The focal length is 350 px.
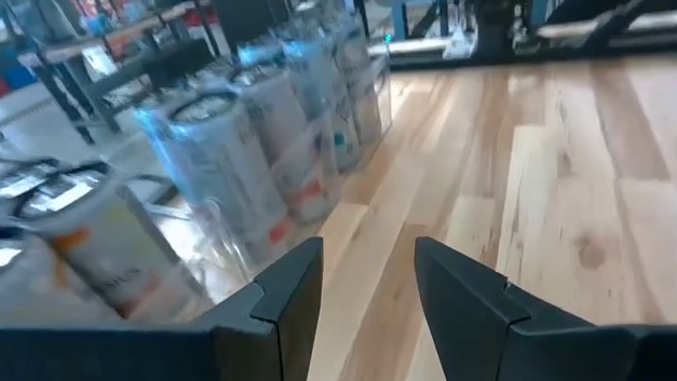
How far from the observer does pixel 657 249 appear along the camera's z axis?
257 mm

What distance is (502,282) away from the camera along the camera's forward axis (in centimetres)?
7.4

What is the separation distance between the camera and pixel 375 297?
11.22 inches

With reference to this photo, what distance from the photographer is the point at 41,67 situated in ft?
10.486

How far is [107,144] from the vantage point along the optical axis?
320.5 centimetres

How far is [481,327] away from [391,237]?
26.7cm

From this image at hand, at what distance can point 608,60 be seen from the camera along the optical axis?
0.512 m

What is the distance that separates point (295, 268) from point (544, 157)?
1.242 ft

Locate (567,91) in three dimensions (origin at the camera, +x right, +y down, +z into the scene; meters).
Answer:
(0.315, -0.136, 0.473)

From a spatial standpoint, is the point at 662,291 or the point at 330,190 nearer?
the point at 662,291

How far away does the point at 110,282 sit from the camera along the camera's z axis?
0.204m

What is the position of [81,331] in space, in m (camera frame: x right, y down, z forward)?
(-0.026, 0.014, 0.035)

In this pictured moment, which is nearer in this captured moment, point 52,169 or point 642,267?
point 52,169

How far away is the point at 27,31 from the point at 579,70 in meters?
4.181

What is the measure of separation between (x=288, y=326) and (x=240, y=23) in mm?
2902

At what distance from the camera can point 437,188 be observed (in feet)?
1.227

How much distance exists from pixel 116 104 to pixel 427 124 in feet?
12.145

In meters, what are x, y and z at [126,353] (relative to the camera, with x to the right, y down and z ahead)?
(-0.022, 0.017, 0.035)

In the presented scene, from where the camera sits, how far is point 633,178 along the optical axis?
318 millimetres

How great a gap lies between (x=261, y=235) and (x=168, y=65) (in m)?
3.617

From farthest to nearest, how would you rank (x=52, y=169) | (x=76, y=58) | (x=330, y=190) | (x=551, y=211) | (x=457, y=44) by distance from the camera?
(x=76, y=58)
(x=457, y=44)
(x=330, y=190)
(x=551, y=211)
(x=52, y=169)

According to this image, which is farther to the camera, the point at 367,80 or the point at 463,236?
the point at 367,80

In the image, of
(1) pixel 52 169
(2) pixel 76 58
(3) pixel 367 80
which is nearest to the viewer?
(1) pixel 52 169
